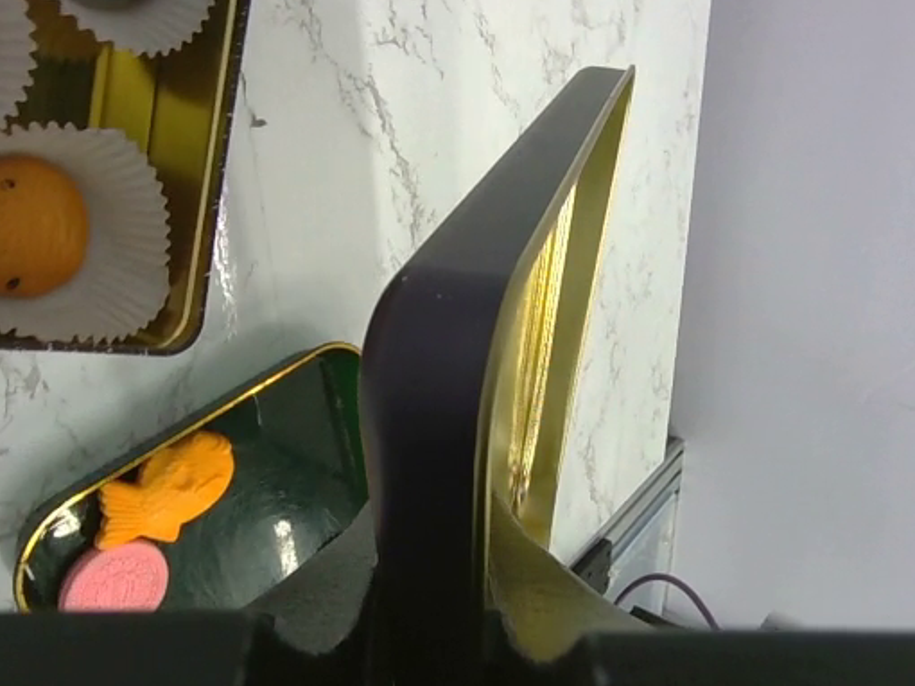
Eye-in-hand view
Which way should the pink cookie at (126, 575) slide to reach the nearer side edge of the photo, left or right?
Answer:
left
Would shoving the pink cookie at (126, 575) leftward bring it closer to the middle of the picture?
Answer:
no
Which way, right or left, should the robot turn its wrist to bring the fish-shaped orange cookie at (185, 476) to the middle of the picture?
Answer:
left
